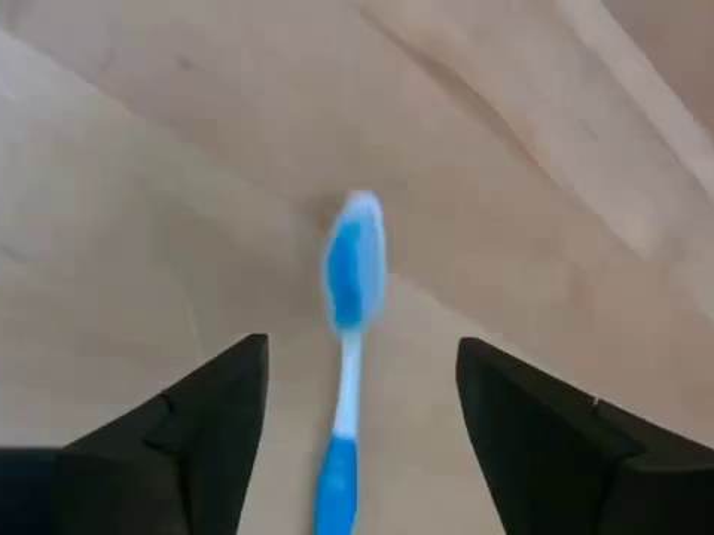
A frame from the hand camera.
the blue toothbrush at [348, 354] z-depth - 0.131 m
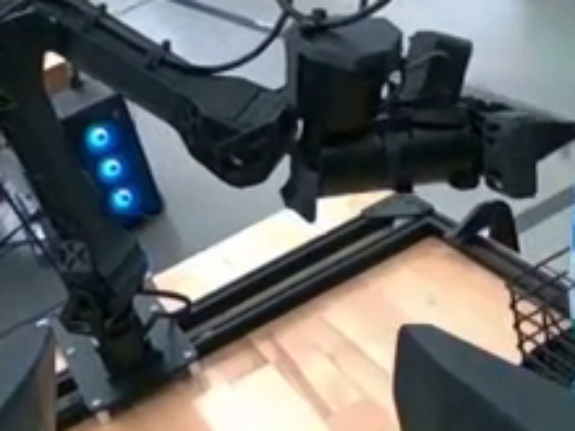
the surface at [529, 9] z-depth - 3.736 m
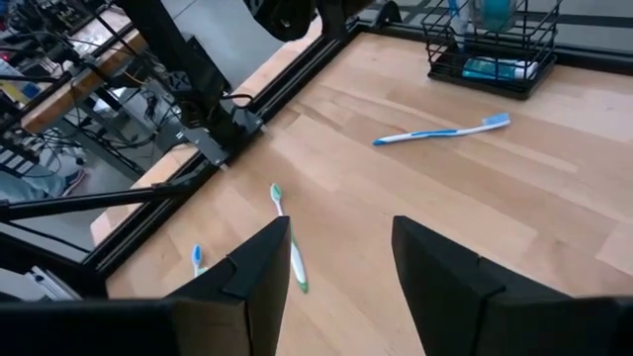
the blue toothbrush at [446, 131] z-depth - 0.453 m
